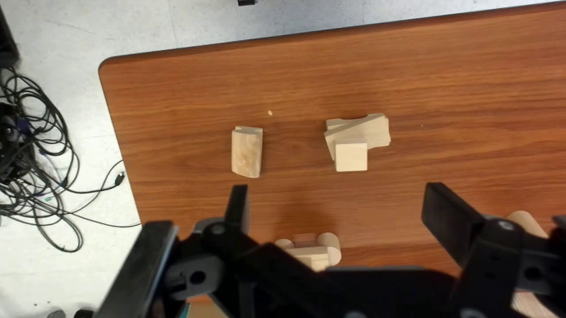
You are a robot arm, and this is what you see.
**Question:** What's the z-distance of the big brown table at 464,102 from the camera? In mm, please.
**Answer:** 359

**Question:** What's the z-distance of the spot at pixel 96,161 from the camera? In mm, please.
**Answer:** 1304

**Question:** What's the z-distance of the small block at 351,157 from the camera? In mm, please.
**Answer:** 339

**Question:** What's the z-distance of the spot at pixel 113,275 from the camera? In mm, please.
**Answer:** 1467

**Question:** What's the z-distance of the spot at pixel 277,113 from the camera? In mm, please.
**Answer:** 382

